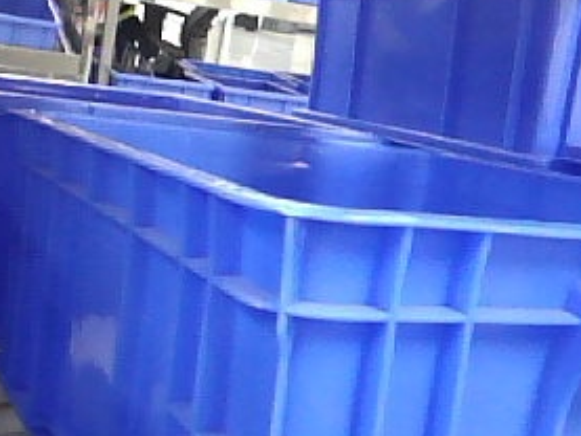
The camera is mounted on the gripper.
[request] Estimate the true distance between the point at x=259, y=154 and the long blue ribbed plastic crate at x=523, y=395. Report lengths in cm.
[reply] approx. 39.9 cm
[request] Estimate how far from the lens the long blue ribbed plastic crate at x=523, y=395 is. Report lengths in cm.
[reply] approx. 33.1 cm
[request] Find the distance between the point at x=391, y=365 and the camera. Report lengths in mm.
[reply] approx. 305 mm
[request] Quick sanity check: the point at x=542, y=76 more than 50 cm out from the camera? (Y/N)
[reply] Y
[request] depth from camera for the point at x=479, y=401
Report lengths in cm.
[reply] approx. 32.3 cm
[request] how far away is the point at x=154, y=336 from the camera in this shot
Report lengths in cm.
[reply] approx. 36.9 cm
